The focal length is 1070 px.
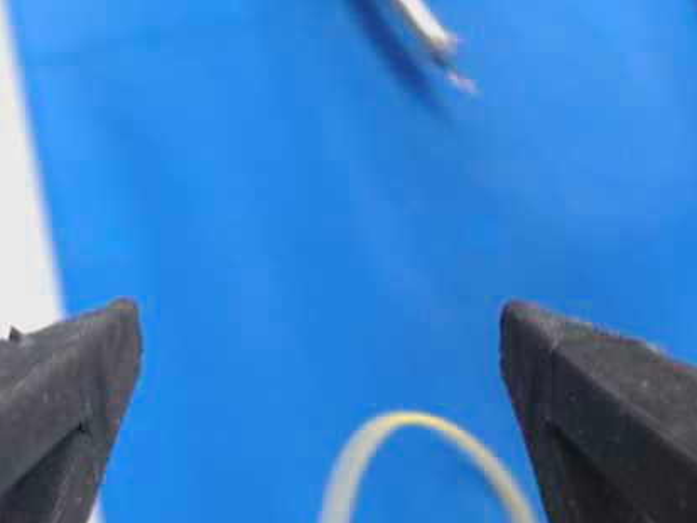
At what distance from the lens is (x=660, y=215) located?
389mm

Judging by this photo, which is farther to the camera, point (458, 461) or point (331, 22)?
point (331, 22)

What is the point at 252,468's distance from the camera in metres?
0.352

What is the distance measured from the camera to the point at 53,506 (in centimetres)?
12.5

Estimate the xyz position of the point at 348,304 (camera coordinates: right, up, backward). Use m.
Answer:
(0.000, -0.015, -0.379)

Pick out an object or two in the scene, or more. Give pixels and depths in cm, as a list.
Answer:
- solder (424, 419): 35.9 cm

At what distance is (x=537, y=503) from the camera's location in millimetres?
348

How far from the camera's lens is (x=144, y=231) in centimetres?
38.6

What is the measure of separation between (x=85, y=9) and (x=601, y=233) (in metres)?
0.215

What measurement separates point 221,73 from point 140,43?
0.034 m

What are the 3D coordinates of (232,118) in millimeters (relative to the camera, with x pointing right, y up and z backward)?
(-44, 54, -408)

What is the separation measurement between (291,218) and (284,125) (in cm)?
3.9

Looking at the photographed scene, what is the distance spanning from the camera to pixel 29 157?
0.389 meters

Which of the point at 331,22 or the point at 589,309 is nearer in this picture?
the point at 589,309

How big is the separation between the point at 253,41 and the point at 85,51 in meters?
0.065

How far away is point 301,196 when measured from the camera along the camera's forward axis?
396 mm

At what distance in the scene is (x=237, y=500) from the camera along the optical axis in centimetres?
34.8
